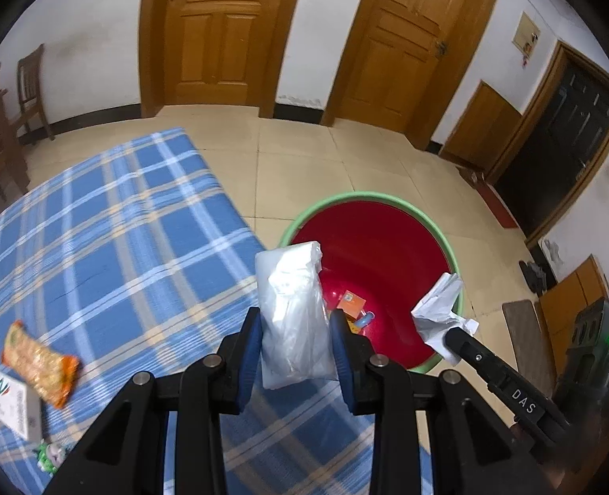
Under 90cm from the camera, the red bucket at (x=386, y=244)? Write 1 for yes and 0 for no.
1
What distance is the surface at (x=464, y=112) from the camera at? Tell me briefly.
In this image, the depth of the surface at (x=464, y=112) is roughly 151cm.
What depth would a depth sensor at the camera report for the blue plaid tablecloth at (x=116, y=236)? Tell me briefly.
The blue plaid tablecloth at (x=116, y=236) appears at a camera distance of 18cm.
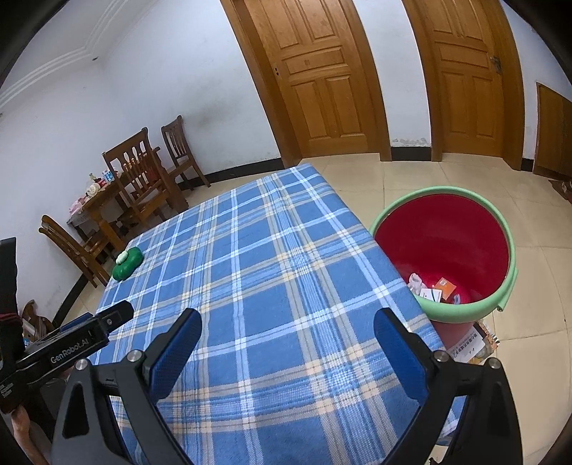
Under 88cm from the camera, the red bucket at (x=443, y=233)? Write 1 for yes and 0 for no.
1
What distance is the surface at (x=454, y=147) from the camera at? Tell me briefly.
In this image, the depth of the surface at (x=454, y=147) is roughly 137cm.
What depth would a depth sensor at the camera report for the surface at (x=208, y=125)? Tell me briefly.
The surface at (x=208, y=125) appears at a camera distance of 189cm.
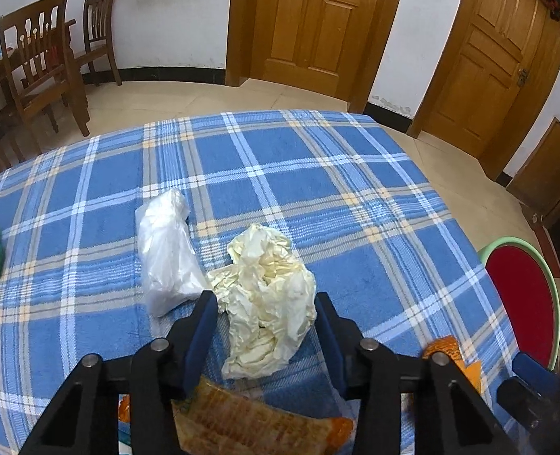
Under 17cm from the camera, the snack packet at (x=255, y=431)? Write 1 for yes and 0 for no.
1
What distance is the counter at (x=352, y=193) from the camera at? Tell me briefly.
In this image, the depth of the counter at (x=352, y=193) is roughly 20cm.
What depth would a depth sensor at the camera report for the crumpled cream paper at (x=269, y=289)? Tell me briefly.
The crumpled cream paper at (x=269, y=289) appears at a camera distance of 10cm.
